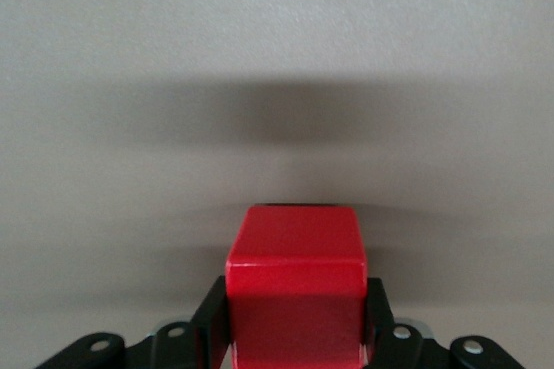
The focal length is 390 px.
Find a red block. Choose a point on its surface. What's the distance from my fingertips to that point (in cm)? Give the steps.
Where the fingertips would meet: pixel (298, 297), depth ≈ 16.4 cm
Red block: pixel (296, 262), depth ≈ 13.5 cm
Forward = object depth - fingertip depth = 13.5 - 16.4 = -2.9 cm
Right of the fingertips ≈ 0.1 cm
Down from the fingertips ≈ -2.3 cm
Total distance = sqrt(forward^2 + right^2 + down^2) = sqrt((-2.9)^2 + 0.1^2 + (-2.3)^2) = 3.7 cm
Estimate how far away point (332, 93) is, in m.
0.170
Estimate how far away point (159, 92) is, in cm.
16.7
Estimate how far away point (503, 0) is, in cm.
16.2
